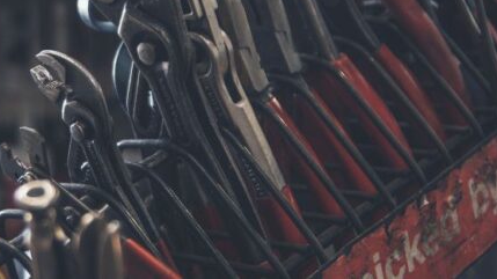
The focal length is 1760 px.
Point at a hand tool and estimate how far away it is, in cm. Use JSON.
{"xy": [154, 48], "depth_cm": 98.2}
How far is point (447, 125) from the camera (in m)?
1.112
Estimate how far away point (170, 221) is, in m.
1.026
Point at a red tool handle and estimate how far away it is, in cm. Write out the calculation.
Location: (298, 160)
Edge pixels: (268, 103), (335, 215)
Apparent size = √((335 − 268)² + (215 − 103)²) = 131 px
True size ≈ 7.8 cm
Distance = focal length × true size ÷ apparent size = 1760 × 7.8 ÷ 131 = 104.8 cm
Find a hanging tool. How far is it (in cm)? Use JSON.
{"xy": [226, 85], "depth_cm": 100.8}
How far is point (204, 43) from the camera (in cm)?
98.2
